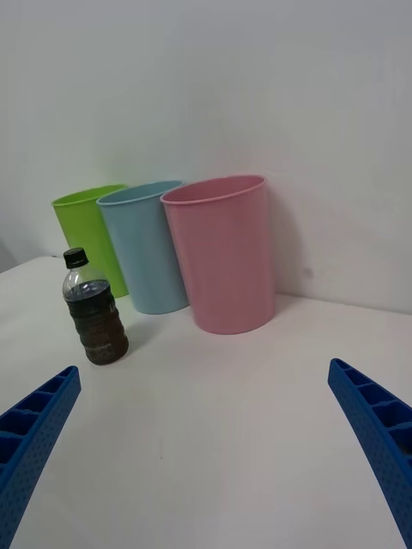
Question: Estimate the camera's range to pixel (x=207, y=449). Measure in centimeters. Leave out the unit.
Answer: 35.9

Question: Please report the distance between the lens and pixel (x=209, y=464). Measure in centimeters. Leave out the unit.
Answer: 34.3

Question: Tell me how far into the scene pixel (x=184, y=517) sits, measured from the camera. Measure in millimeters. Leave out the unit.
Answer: 300

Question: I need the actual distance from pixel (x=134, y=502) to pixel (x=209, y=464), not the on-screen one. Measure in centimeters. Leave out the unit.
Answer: 8.0

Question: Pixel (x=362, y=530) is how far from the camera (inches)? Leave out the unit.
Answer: 10.5

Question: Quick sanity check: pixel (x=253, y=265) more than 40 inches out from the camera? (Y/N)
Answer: N.

